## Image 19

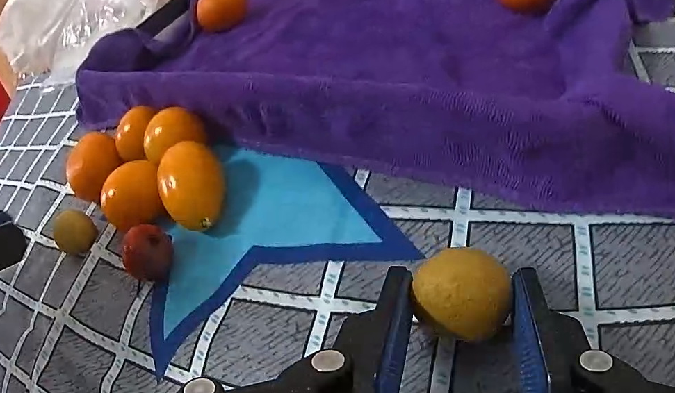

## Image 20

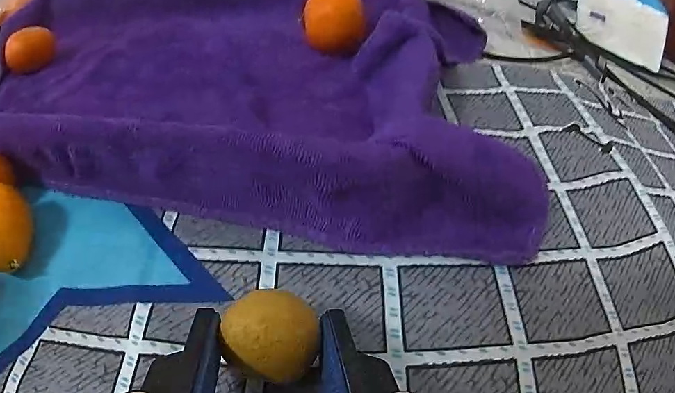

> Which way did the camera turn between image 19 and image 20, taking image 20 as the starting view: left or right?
left
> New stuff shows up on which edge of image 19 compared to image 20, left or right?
left
